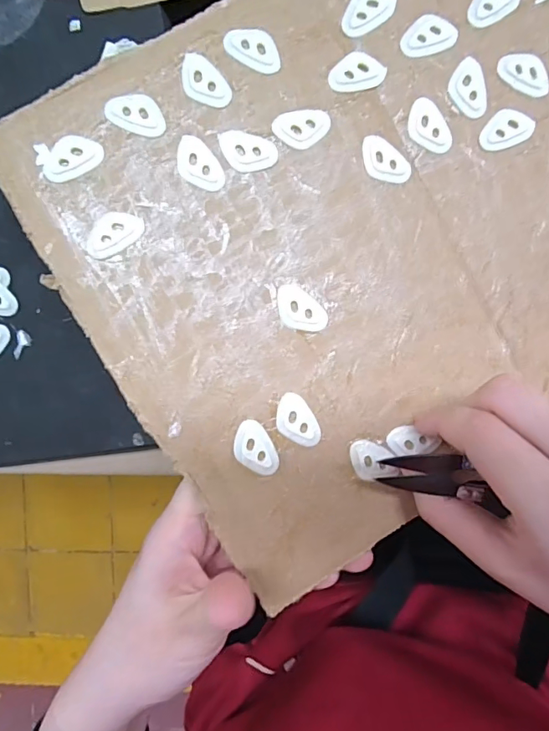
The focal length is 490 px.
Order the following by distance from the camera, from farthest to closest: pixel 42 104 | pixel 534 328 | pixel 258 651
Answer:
pixel 258 651
pixel 534 328
pixel 42 104

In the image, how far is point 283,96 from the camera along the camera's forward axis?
21.8 cm

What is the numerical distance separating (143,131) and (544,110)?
0.604 ft

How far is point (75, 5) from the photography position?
24.7 cm

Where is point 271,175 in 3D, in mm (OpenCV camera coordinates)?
(-1, -86, 220)

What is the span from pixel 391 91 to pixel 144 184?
0.121 meters

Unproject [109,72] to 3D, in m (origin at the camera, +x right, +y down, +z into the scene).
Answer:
(-0.072, -0.127, 0.212)

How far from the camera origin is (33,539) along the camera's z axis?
1.073 meters

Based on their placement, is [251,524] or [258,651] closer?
[251,524]

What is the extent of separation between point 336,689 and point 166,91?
0.300 metres

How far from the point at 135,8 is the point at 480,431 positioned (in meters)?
0.258

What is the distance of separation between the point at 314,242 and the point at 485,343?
96 millimetres

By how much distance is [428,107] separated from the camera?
224mm

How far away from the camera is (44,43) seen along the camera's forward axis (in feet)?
0.821

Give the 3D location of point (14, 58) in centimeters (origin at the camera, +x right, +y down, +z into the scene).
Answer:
(-13.4, -15.8, 25.2)

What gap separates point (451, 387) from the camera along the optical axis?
9.15 inches

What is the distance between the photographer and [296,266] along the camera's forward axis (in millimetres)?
223

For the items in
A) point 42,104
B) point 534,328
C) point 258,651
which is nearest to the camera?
point 42,104

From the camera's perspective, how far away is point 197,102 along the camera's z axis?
21.5 cm

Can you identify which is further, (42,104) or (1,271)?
(1,271)

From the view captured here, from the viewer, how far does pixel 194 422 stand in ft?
0.717

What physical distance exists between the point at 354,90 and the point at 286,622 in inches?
13.63
